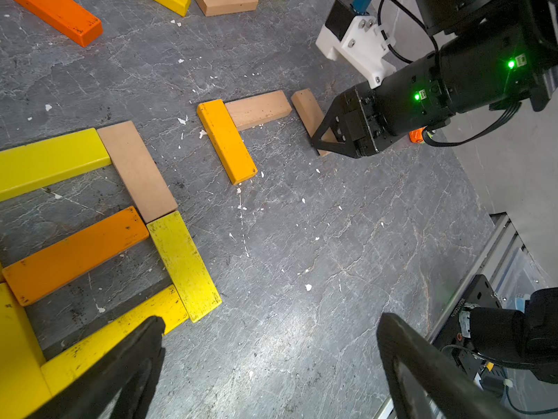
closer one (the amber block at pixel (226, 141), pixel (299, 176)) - The amber block at pixel (226, 141)
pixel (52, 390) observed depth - 15.1 centimetres
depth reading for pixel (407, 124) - 22.5 centimetres
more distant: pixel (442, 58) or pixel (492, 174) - Pixel (492, 174)
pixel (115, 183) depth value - 20.6 centimetres
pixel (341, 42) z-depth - 23.6 centimetres
